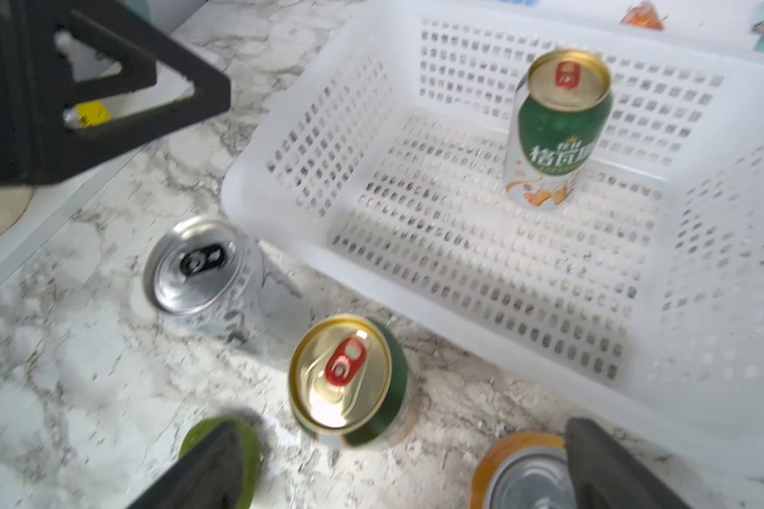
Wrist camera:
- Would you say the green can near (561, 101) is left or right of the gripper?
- Right
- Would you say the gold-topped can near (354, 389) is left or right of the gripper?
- Left
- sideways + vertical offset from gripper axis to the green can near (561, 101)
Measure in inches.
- Right 4 inches, up 2 inches
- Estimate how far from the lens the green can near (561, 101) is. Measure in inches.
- Around 9 inches
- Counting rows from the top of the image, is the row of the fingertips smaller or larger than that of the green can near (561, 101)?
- Larger
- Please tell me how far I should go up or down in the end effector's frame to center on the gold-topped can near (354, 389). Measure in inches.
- Down 2 inches
